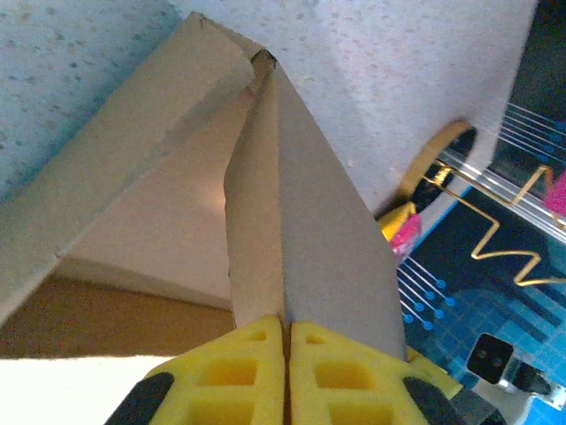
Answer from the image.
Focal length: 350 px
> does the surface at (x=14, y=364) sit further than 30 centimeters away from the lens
No.
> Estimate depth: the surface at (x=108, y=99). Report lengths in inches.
Approx. 5.9 inches.
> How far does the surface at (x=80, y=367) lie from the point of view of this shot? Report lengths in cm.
Approx. 26.3 centimeters.
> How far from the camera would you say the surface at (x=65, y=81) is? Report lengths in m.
Approx. 0.141 meters.
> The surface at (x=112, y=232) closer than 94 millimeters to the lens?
No.
